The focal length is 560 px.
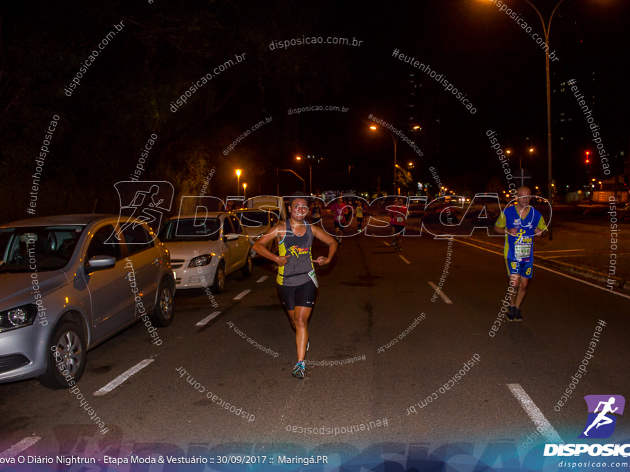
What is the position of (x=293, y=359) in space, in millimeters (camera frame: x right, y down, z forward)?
(-257, 1477, 6723)

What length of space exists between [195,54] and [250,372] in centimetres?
1333

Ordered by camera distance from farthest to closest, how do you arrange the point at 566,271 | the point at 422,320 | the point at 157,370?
the point at 566,271
the point at 422,320
the point at 157,370

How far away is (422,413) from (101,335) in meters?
3.85

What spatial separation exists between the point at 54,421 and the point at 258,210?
1335 centimetres

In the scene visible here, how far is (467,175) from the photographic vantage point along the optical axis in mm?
74404

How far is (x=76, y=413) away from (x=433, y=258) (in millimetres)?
14001

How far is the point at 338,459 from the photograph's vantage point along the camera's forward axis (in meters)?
4.10

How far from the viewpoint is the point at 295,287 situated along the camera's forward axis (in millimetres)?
6007

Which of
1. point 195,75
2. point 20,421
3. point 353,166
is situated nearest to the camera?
point 20,421

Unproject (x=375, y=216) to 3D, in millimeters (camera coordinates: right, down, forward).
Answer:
(5332, -1715, 49523)

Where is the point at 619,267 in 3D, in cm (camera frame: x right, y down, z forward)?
(743, 76, 1357)

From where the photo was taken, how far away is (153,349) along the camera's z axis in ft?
24.0

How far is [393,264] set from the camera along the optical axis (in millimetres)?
16406

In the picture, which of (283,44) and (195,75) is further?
(195,75)

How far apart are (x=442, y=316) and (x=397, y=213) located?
10.7 meters

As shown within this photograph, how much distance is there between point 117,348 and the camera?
742 centimetres

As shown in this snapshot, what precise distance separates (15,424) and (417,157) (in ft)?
208

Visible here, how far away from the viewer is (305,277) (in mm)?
5979

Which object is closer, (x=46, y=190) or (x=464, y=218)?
(x=46, y=190)

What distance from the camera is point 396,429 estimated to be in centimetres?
457

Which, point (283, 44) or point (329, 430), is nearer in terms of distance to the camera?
point (329, 430)

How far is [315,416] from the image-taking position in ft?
15.9
